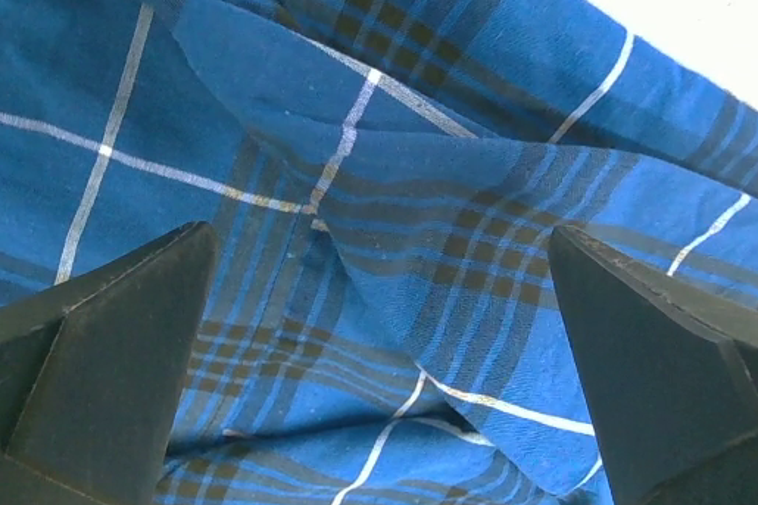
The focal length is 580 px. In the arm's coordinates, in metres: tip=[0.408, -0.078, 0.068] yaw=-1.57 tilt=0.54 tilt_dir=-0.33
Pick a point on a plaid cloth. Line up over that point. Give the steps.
Plaid cloth: at (209, 16)
Spot straight below the gripper: (363, 196)
Gap right in the image ≈ -0.040 m
Gap up in the image ≈ 0.054 m
Image right, in the arm's axes = (cos(yaw), sin(yaw)) = (cos(-1.57), sin(-1.57)) = (0.001, -1.000)
Image up, in the arm's axes = (-sin(yaw), cos(yaw)) = (1.000, 0.001)
Move = gap right · image right + gap up · image up = -0.040 · (0.001, -1.000) + 0.054 · (1.000, 0.001) = (0.054, 0.040) m
Goal = tip + move = (0.408, -0.078) + (0.054, 0.040) = (0.462, -0.038) m
Distance to move = √(0.054² + 0.040²) = 0.067 m
Lined up before the move (within 0.02 m)? 0.067 ≥ 0.02, so no
